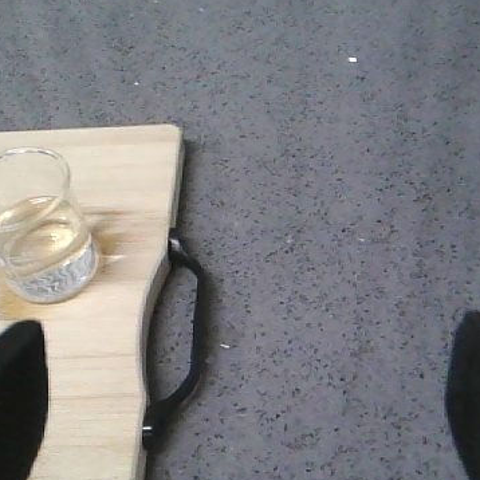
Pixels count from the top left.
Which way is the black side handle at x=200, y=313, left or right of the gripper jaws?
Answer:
Left, judging by the image.
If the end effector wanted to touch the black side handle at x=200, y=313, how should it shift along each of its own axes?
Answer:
The gripper should go 2.5 cm to the left, 9.9 cm down and 17.7 cm forward.
